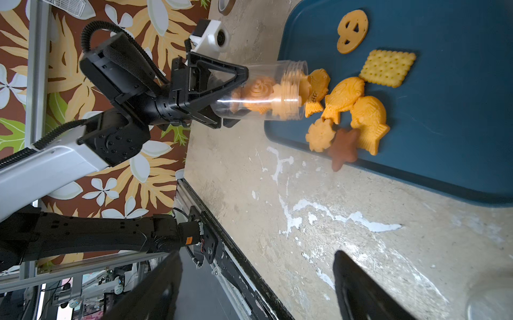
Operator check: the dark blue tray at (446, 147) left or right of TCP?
Confirmed: right.
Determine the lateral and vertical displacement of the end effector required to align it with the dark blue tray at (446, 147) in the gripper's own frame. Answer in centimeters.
It's 17.3 centimeters right and 2.4 centimeters up in the gripper's frame.
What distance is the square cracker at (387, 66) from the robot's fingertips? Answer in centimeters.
approx 22.8 centimeters
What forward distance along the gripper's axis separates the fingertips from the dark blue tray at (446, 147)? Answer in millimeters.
Estimated 90 millimeters.
